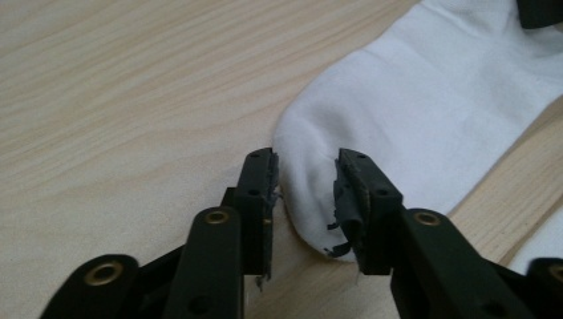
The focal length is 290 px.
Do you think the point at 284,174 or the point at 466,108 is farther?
the point at 466,108

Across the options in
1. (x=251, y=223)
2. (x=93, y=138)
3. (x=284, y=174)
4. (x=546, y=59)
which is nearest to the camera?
(x=251, y=223)

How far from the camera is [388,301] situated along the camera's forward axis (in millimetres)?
99

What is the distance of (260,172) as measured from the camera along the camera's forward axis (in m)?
0.083

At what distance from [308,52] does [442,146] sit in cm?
7.8

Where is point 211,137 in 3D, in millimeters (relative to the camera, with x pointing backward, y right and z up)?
(-123, -30, 9)

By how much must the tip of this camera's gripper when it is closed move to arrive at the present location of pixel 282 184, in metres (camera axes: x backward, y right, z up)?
(0.015, -0.009, -0.001)

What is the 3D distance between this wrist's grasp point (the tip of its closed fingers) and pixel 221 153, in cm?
3.7

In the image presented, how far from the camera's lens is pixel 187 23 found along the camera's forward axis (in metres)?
0.152

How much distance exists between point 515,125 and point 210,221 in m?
0.144

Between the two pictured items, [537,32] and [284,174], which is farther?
[537,32]

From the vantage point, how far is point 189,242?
6.1 centimetres

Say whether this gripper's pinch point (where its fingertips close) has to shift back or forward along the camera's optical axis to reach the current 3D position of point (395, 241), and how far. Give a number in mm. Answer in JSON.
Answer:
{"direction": "back", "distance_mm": 42}

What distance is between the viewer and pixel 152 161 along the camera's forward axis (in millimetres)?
117

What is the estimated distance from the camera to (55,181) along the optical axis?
0.111m

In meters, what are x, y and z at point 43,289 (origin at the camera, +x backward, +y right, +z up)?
(-0.095, -0.079, -0.043)

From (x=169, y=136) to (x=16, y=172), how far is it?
0.193ft

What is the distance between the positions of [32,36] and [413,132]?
185 millimetres

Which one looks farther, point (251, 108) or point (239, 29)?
point (239, 29)

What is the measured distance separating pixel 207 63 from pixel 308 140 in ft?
0.233

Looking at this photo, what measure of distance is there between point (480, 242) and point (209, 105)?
124mm

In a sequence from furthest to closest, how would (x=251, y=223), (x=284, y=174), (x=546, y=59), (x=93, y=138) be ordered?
(x=546, y=59) > (x=93, y=138) > (x=284, y=174) > (x=251, y=223)

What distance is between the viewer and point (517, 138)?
0.131 m

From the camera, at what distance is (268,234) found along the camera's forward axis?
0.076 metres

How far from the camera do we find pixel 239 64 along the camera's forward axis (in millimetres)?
142

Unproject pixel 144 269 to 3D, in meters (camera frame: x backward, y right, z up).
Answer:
(-0.063, -0.030, -0.024)

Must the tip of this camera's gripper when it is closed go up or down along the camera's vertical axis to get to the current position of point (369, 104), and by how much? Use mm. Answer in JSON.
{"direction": "up", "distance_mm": 30}
